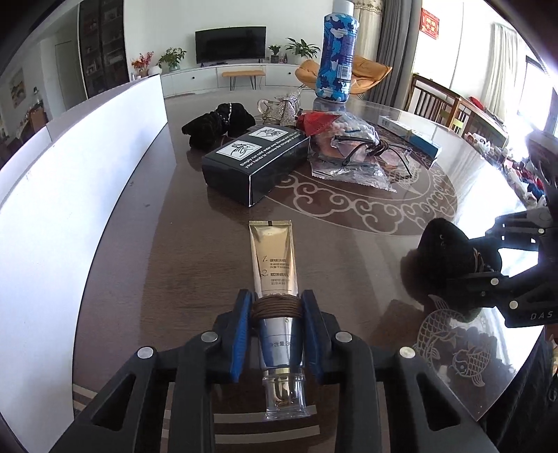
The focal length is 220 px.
camera to the spot at (90, 255) distance pls Answer: ~135 mm.
The spot at (436, 266) or the spot at (152, 186), farther from camera? Answer: The spot at (152, 186).
what is distance of the spot at (129, 235) to the camera Answer: ~158 mm.
In terms of distance from the camera, by what margin does the spot at (242, 76) exceed the spot at (340, 372)? Answer: ~1942 mm.
Less than 300 mm from the camera: is that where the spot at (103, 137) is? Answer: Yes.
If I drew a straight line from the spot at (436, 266) to the spot at (242, 76), how long would it be? Answer: ~2796 mm.
